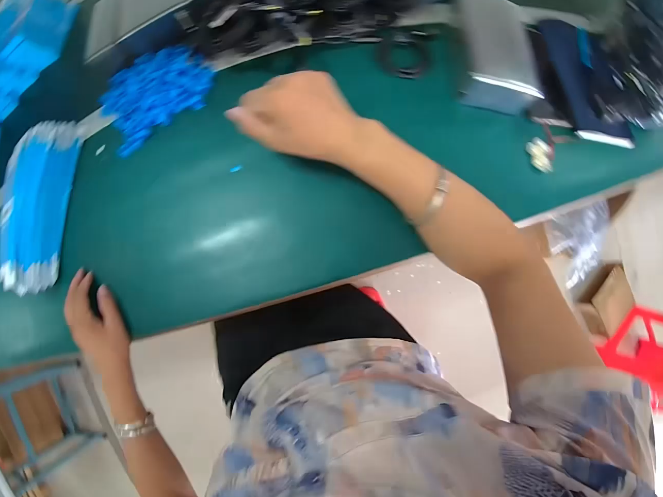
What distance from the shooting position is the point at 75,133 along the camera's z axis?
323 millimetres

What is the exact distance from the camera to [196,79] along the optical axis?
1.062 feet

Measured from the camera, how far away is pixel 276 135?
0.860 ft

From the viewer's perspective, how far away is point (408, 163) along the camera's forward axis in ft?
0.85

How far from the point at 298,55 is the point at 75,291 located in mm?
396

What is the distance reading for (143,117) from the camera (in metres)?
0.32

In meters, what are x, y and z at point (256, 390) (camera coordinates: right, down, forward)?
(-0.106, 0.198, 0.405)

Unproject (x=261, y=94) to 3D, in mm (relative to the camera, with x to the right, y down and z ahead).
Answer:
(-61, -133, 248)

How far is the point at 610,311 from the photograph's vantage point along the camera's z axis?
0.91 m

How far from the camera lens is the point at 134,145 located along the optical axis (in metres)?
0.33

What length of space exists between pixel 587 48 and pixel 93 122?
74.7cm

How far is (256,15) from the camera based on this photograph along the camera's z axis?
0.892 feet

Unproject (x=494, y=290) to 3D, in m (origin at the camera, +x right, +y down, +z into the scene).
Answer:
(0.165, 0.042, 0.289)

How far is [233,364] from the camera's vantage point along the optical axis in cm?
44.2
